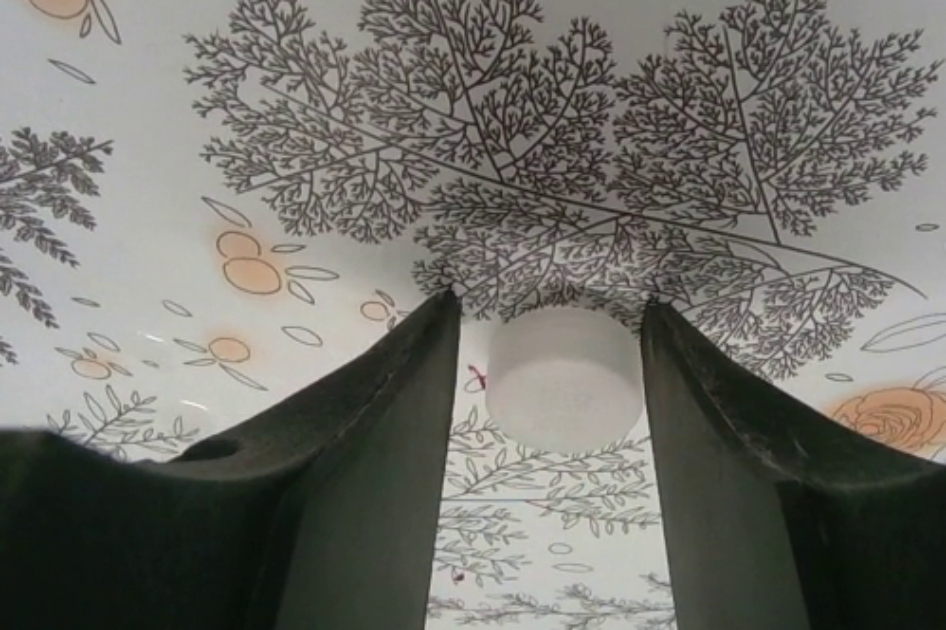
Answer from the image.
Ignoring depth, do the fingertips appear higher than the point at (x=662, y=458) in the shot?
yes
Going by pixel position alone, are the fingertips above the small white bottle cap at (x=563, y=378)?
yes
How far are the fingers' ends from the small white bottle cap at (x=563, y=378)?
~1.3 cm
